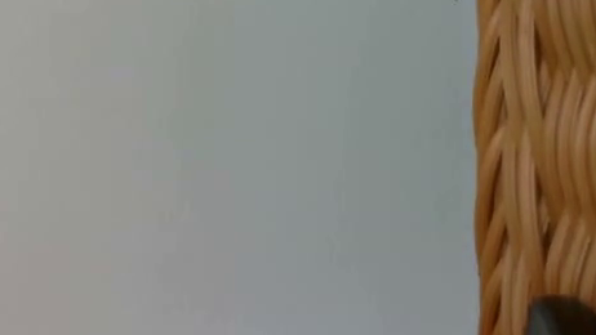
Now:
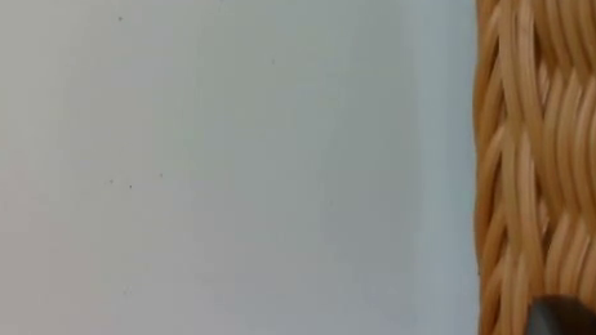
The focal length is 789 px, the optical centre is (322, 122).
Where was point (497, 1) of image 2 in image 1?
moved
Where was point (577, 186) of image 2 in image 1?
moved
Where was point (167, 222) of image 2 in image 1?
[27, 51]
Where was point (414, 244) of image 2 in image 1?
[328, 70]
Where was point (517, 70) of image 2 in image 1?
moved
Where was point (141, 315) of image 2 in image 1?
[7, 152]
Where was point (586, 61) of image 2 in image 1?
moved
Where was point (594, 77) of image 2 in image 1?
moved
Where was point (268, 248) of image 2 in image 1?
[154, 77]
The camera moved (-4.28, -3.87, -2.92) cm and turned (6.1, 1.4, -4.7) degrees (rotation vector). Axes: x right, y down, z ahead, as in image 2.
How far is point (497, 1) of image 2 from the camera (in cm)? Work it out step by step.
Same point in image 1: it moved, so can't triangulate
Depth ≈ 14.4 cm
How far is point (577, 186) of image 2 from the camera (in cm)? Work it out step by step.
Same point in image 1: it moved, so can't triangulate
Depth ≈ 12.1 cm
